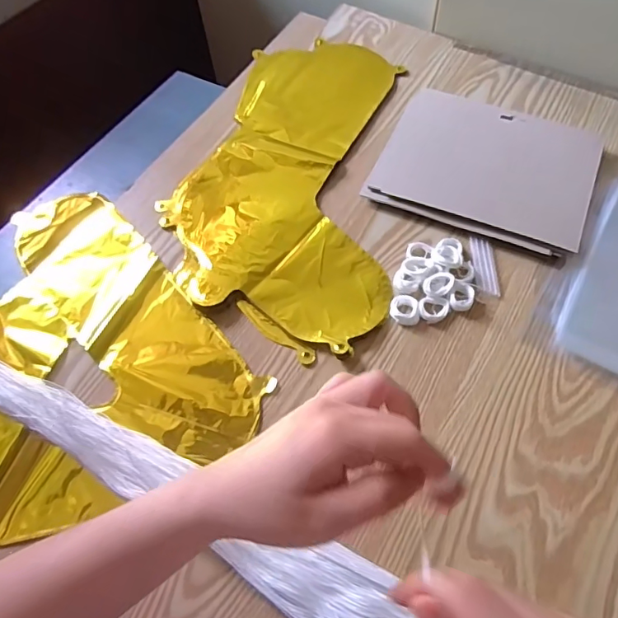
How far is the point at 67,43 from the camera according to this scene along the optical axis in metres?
1.01

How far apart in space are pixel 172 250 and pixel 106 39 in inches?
33.44

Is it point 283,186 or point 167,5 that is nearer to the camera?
point 283,186

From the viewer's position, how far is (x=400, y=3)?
78.4cm

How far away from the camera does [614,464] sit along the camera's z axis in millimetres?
388

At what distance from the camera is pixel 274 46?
66.8 cm

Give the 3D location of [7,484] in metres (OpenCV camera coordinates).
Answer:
(-0.239, 0.139, 0.396)

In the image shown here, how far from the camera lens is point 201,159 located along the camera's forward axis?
56.6 centimetres

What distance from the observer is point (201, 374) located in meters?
0.44

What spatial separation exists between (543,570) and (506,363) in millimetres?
158

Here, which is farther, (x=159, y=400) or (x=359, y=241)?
(x=359, y=241)

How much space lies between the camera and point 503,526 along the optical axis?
36.8cm

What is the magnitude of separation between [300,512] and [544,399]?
11.05 inches

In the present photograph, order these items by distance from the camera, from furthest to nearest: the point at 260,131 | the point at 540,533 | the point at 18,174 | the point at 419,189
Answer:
the point at 18,174, the point at 260,131, the point at 419,189, the point at 540,533

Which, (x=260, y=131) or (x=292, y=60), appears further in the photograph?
(x=292, y=60)

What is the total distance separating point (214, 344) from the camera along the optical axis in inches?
17.83

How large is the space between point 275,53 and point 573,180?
15.96 inches

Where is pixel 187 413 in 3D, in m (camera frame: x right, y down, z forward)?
(-0.102, 0.087, 0.420)

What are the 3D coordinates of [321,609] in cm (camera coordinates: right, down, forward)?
(0.9, 20.4, 34.0)

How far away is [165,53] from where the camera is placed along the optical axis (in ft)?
4.17

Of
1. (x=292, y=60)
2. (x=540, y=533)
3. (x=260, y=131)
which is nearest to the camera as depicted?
(x=540, y=533)

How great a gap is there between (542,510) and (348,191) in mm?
347

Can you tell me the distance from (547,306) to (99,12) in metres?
1.08
